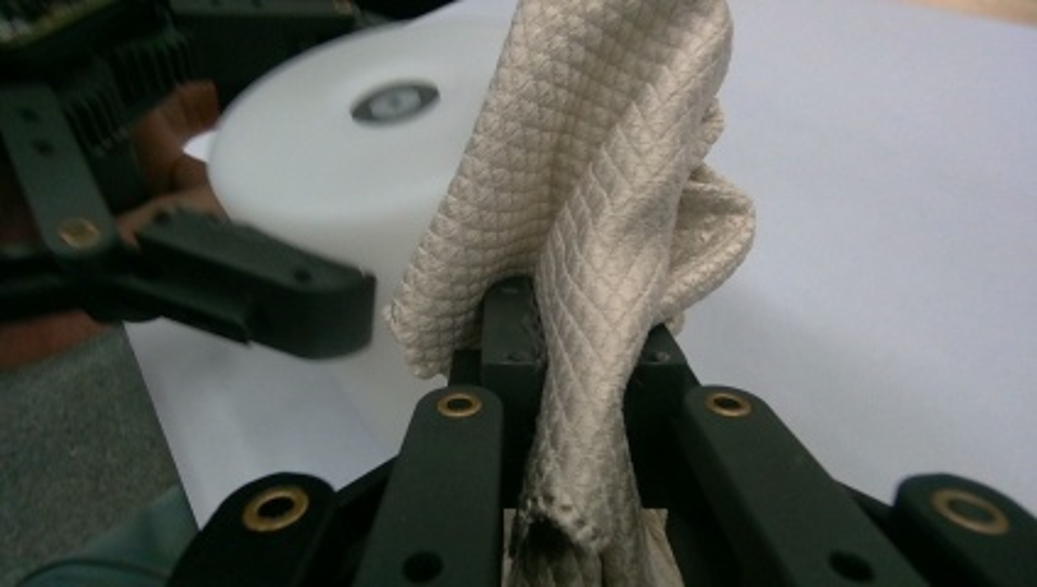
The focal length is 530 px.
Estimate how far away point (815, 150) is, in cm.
27.2
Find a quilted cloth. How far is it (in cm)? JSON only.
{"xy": [588, 206], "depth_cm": 8.3}
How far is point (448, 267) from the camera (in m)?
0.087
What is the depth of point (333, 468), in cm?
19.6
